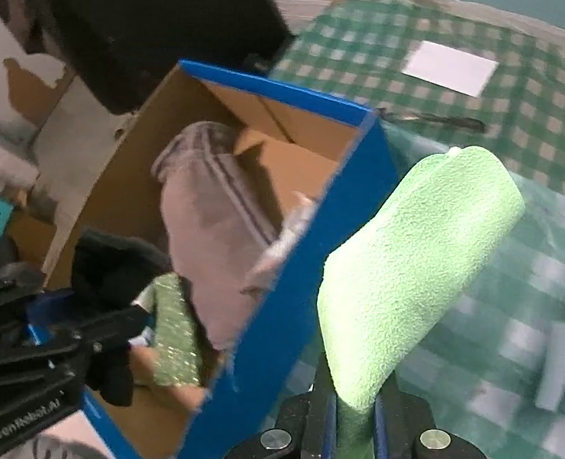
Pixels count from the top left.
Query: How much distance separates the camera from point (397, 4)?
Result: 33.3in
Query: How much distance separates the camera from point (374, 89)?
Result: 31.8in
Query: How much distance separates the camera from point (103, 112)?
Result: 77.4in
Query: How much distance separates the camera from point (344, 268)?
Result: 4.2in
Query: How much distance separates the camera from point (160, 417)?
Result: 12.6in
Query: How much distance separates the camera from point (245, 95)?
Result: 13.3in
